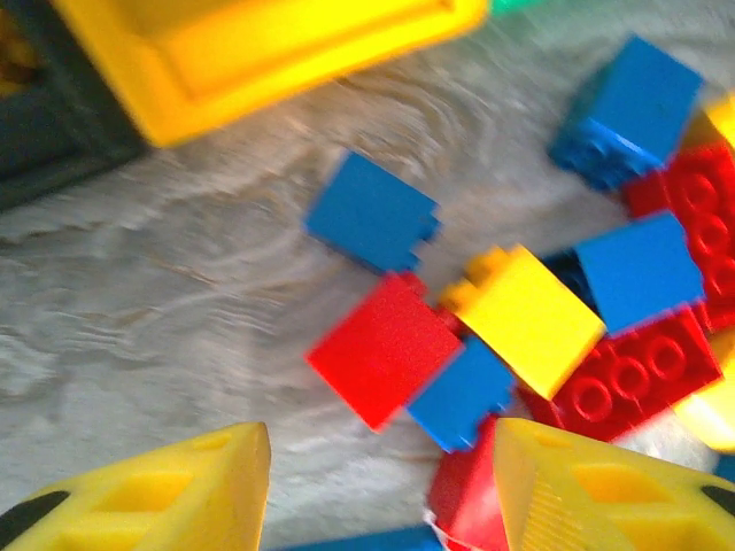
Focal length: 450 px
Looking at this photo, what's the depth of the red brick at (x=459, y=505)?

Looks like 13.6 cm.

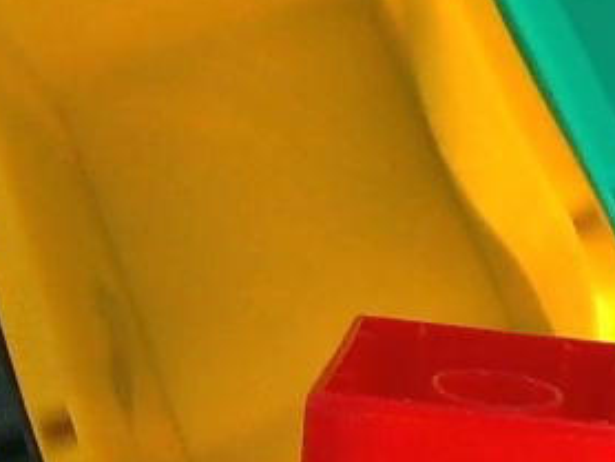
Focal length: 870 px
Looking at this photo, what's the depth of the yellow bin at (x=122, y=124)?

Looks like 27.3 cm.

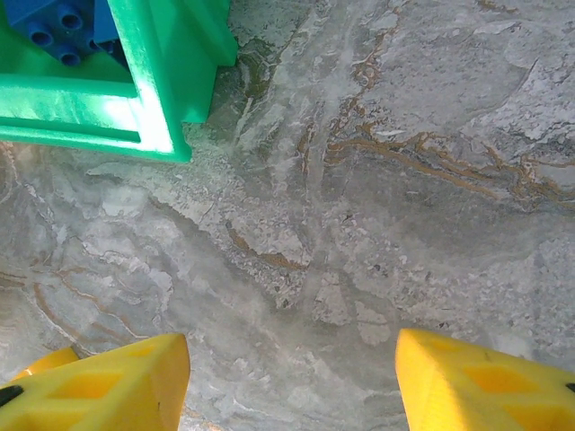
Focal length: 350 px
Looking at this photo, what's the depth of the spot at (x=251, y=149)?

Looks like 15.5 cm.

